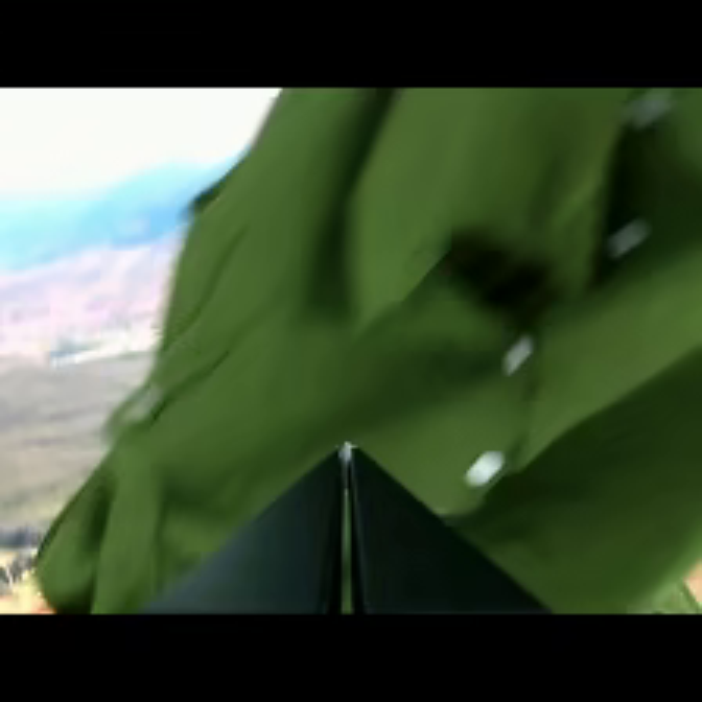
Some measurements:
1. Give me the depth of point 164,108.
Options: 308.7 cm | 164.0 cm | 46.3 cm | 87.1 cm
87.1 cm
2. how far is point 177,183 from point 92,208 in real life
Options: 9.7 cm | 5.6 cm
9.7 cm
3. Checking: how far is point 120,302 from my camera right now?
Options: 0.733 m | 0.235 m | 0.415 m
0.733 m
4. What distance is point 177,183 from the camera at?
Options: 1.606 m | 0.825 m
0.825 m
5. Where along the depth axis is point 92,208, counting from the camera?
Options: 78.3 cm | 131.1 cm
78.3 cm
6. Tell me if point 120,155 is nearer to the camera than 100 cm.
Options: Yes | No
Yes
